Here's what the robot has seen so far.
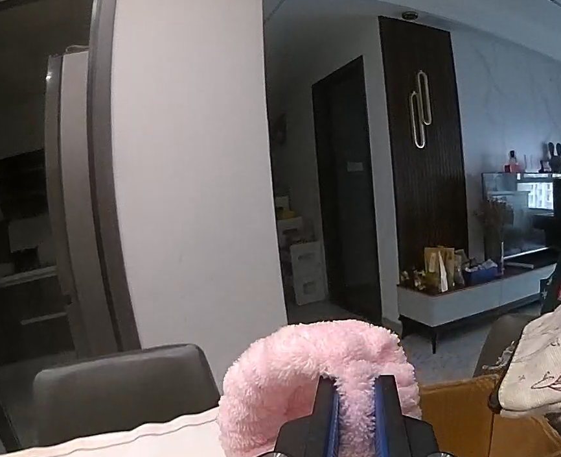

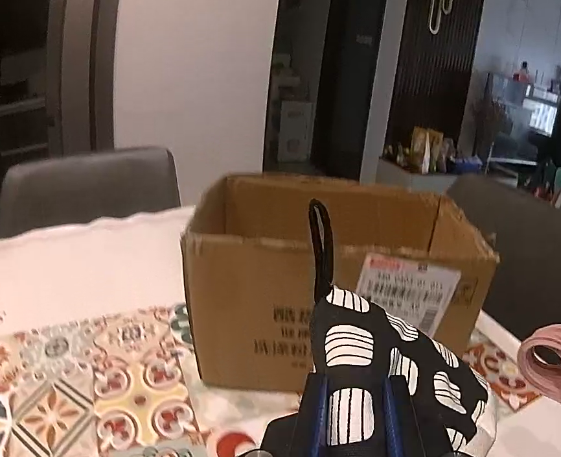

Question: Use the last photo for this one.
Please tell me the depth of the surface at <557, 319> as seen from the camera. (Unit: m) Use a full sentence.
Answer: Seen from the camera, the surface at <557, 319> lies at a depth of 0.42 m.

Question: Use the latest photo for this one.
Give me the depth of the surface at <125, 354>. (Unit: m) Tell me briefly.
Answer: The depth at the surface at <125, 354> is 0.37 m.

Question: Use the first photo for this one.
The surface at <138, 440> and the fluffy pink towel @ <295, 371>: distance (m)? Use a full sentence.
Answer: The estimated distance from the fluffy pink towel @ <295, 371> to the surface at <138, 440> is 0.58 m.

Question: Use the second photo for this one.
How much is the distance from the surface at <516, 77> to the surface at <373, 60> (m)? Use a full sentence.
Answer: The real-world distance between the surface at <516, 77> and the surface at <373, 60> is approximately 1.16 m.

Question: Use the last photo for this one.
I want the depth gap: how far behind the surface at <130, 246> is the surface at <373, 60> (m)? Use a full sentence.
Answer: With the surface at <130, 246> set to zero depth, the surface at <373, 60> sits at 2.14 m.

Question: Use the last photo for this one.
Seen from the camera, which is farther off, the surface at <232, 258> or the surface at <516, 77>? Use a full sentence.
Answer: Measured from the camera, the farther of the surface at <232, 258> and the surface at <516, 77> is the surface at <516, 77>.

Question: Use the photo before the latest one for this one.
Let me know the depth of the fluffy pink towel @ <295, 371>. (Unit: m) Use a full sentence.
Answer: The image puts the fluffy pink towel @ <295, 371> at a depth of 0.11 m.

